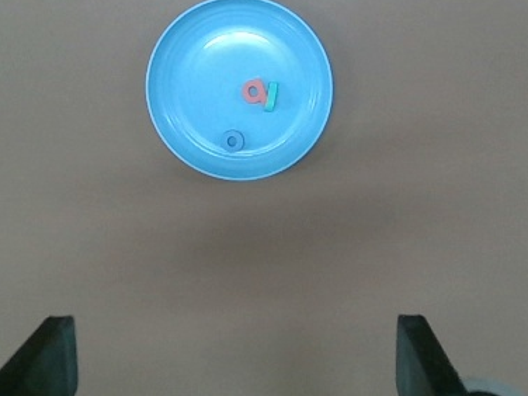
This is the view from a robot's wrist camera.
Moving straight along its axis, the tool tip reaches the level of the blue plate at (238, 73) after 44 cm.
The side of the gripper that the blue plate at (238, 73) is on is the left.
